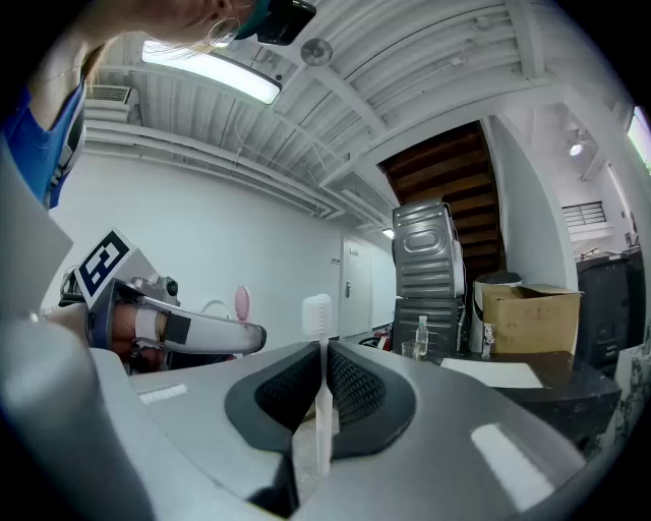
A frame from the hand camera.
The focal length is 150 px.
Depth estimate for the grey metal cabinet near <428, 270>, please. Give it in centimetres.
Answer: roughly 108.0 cm
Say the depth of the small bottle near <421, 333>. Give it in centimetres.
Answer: roughly 71.4 cm
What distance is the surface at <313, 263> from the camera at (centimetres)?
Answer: roughly 255.8 cm
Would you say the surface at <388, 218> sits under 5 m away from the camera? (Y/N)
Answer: Y
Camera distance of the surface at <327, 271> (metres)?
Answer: roughly 2.717 m
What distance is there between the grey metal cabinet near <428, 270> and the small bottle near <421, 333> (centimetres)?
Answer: roughly 57.4 cm
